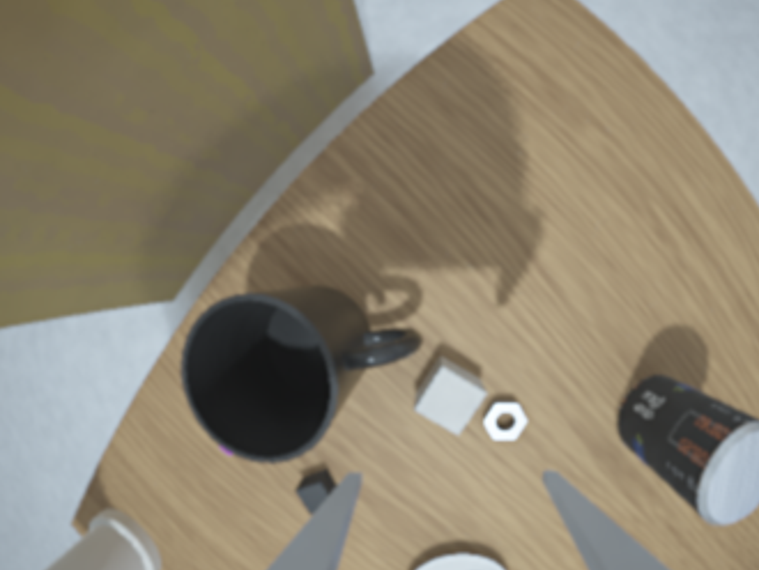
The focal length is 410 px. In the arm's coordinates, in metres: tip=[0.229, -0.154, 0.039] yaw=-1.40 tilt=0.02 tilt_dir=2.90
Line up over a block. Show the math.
Block: at (316, 490)
Going straight down, the gripper lands at: (443, 389)
Error right in the picture ≈ -0.088 m
Error up in the picture ≈ -0.083 m
Picture right, in the arm's axes = (cos(yaw), sin(yaw)) = (cos(-1.40), sin(-1.40)) = (0.170, -0.985)
Picture up, in the arm's axes = (-sin(yaw), cos(yaw)) = (0.985, 0.170)
Move = error right × picture right + error up × picture up = -0.088 × (0.170, -0.985) + (-0.083) × (0.985, 0.170) = (-0.097, 0.073) m
Target = tip + move = (0.229, -0.154) + (-0.097, 0.073) = (0.132, -0.081) m
Length of the move = √((-0.097)² + 0.073²) = 0.121 m
Lined up before moving (within 0.02 m)? 0.121 ≥ 0.02, so no
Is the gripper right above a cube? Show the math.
Cube: at (449, 396)
Going straight down, the gripper lands at: (443, 389)
Error right in the picture ≈ 0.004 m
Error up in the picture ≈ -0.005 m
Picture right, in the arm's axes = (cos(yaw), sin(yaw)) = (cos(-1.40), sin(-1.40)) = (0.170, -0.985)
Picture up, in the arm's axes = (-sin(yaw), cos(yaw)) = (0.985, 0.170)
Move = error right × picture right + error up × picture up = 0.004 × (0.170, -0.985) + (-0.005) × (0.985, 0.170) = (-0.004, -0.005) m
Target = tip + move = (0.229, -0.154) + (-0.004, -0.005) = (0.225, -0.159) m
Length of the move = √((-0.004)² + (-0.005)²) = 0.006 m
Lined up (within 0.02 m)? 0.006 < 0.02, so yes
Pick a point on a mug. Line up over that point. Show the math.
Mug: at (281, 368)
Going straight down, the gripper lands at: (443, 389)
Error right in the picture ≈ -0.114 m
Error up in the picture ≈ 0.003 m
Picture right, in the arm's axes = (cos(yaw), sin(yaw)) = (cos(-1.40), sin(-1.40)) = (0.170, -0.985)
Picture up, in the arm's axes = (-sin(yaw), cos(yaw)) = (0.985, 0.170)
Move = error right × picture right + error up × picture up = -0.114 × (0.170, -0.985) + 0.003 × (0.985, 0.170) = (-0.016, 0.113) m
Target = tip + move = (0.229, -0.154) + (-0.016, 0.113) = (0.213, -0.041) m
Length of the move = √((-0.016)² + 0.113²) = 0.114 m
Lined up before moving (within 0.02 m)? 0.114 ≥ 0.02, so no
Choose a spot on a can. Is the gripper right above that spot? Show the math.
Can: at (700, 447)
Going straight down, the gripper lands at: (443, 389)
Error right in the picture ≈ 0.140 m
Error up in the picture ≈ -0.016 m
Picture right, in the arm's axes = (cos(yaw), sin(yaw)) = (cos(-1.40), sin(-1.40)) = (0.170, -0.985)
Picture up, in the arm's axes = (-sin(yaw), cos(yaw)) = (0.985, 0.170)
Move = error right × picture right + error up × picture up = 0.140 × (0.170, -0.985) + (-0.016) × (0.985, 0.170) = (0.008, -0.141) m
Target = tip + move = (0.229, -0.154) + (0.008, -0.141) = (0.237, -0.295) m
Length of the move = √(0.008² + (-0.141)²) = 0.141 m
Lined up (within 0.02 m)? 0.141 ≥ 0.02, so no
